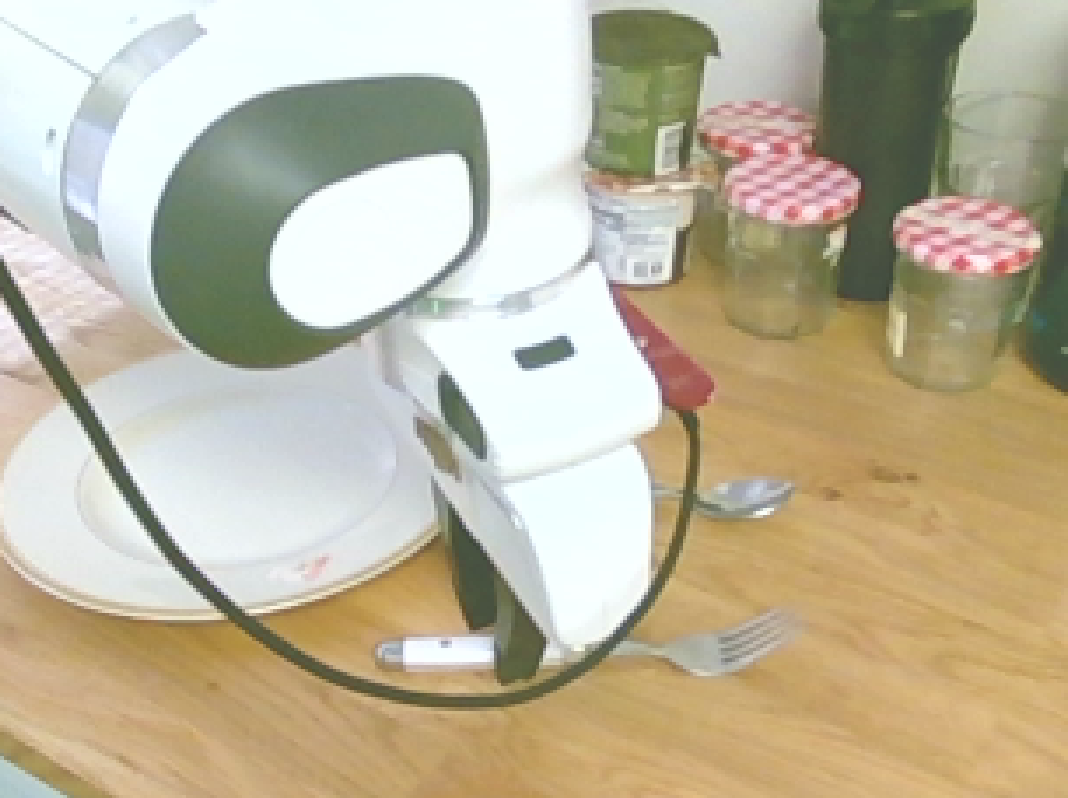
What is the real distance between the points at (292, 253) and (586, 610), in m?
0.175
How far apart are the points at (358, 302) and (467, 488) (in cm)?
15.7
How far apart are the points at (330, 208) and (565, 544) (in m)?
0.148
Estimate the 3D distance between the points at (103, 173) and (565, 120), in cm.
14.3
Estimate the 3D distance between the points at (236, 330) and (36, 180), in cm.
8.2
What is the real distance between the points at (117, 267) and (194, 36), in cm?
6.8
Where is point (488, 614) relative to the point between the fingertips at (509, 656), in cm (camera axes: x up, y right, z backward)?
1.9, -1.0, -0.8
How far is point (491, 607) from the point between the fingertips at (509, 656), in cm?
2.5
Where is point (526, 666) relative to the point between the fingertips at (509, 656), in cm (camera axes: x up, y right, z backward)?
-0.1, 0.9, 4.1
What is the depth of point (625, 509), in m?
0.476
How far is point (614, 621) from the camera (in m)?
0.499
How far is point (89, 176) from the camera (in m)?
0.385
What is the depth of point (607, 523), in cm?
47.5
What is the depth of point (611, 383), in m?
0.465
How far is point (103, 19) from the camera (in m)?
0.399
